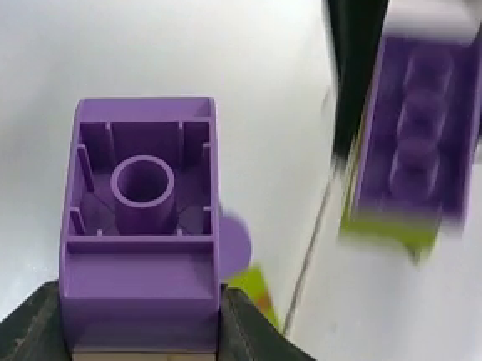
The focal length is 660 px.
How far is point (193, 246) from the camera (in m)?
0.131
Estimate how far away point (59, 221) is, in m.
0.364
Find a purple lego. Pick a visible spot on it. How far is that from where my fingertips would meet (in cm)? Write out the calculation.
Where the fingertips would meet: pixel (144, 301), depth ≈ 14.9 cm
Purple lego: pixel (422, 119), depth ≈ 19.9 cm
Ahead = object depth - fingertip depth = 19.9 - 14.9 = 5.0 cm
Right of the fingertips ≈ 8.2 cm
Down from the fingertips ≈ -4.9 cm
Total distance = sqrt(ahead^2 + right^2 + down^2) = sqrt(5.0^2 + 8.2^2 + (-4.9)^2) = 10.8 cm
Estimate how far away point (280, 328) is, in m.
0.462
